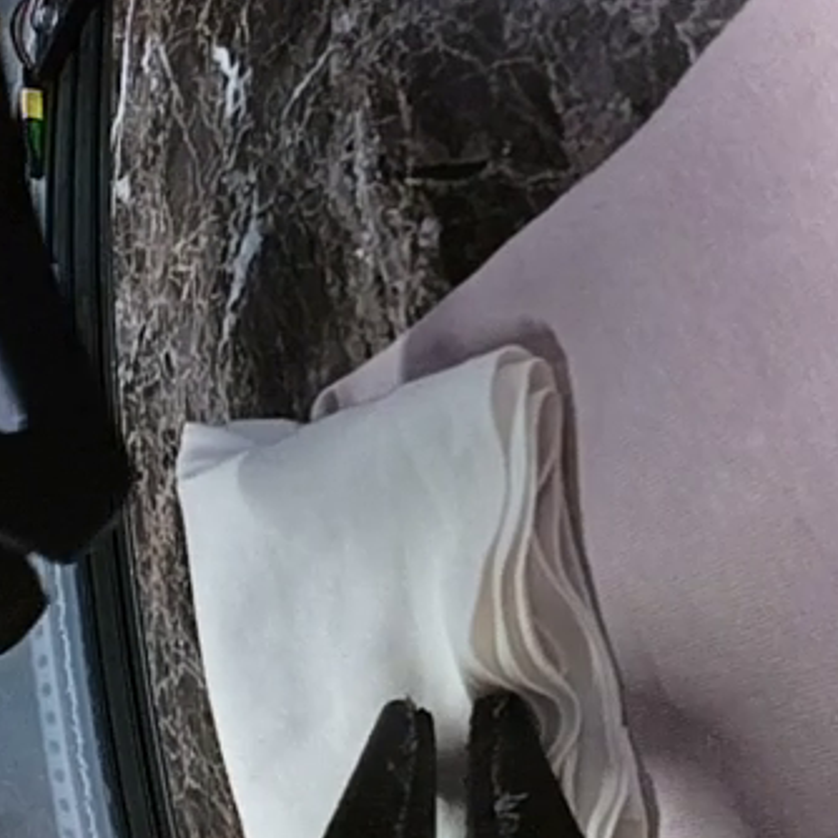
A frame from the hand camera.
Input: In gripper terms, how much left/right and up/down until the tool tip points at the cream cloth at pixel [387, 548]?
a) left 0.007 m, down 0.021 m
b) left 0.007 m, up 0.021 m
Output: b
